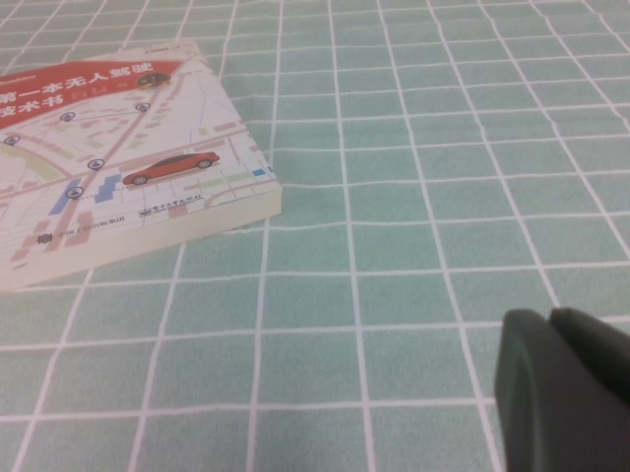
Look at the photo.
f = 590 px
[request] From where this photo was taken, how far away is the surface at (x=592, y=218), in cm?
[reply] 33.0
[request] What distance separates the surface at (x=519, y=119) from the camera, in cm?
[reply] 41.1
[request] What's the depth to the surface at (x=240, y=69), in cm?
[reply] 49.9
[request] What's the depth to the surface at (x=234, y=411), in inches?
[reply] 10.0
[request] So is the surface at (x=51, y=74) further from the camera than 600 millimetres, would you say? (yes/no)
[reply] no
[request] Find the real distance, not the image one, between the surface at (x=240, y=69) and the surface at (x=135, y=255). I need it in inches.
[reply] 9.0
